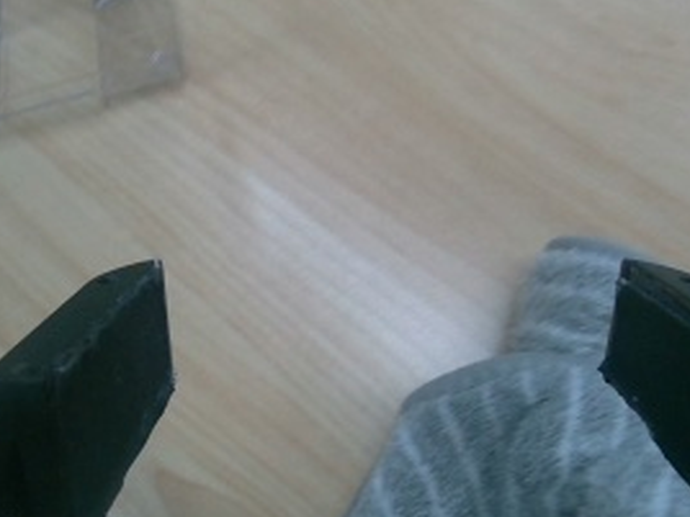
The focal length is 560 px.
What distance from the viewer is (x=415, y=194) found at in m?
0.23

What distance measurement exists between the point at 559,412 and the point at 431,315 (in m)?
0.07

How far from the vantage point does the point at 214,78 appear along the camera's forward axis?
0.28 meters

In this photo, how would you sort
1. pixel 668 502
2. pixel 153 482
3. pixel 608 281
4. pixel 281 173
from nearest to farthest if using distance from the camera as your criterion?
pixel 668 502
pixel 608 281
pixel 153 482
pixel 281 173

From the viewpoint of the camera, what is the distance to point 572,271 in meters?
0.17

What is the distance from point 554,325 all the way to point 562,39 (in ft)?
0.54

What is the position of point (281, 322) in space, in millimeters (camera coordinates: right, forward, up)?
(-24, 215, -25)

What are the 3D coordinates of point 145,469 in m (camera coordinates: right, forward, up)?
(-0.070, 0.195, -0.074)

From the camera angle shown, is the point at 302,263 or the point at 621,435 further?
the point at 302,263

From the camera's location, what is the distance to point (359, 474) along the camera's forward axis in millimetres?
189

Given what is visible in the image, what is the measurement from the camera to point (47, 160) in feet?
0.86

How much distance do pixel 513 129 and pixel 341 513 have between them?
0.17m

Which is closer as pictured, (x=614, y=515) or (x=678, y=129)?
(x=614, y=515)

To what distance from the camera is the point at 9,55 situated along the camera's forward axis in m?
0.30

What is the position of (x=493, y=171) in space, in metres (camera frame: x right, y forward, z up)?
(0.062, 0.237, 0.037)

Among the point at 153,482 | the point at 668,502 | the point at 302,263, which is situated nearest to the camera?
the point at 668,502

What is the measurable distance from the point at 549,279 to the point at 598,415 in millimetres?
48

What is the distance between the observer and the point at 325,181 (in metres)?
0.24

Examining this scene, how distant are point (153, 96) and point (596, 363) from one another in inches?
9.05

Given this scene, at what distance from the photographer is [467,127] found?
0.814 feet

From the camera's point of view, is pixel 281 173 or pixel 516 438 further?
pixel 281 173

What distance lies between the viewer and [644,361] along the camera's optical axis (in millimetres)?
87
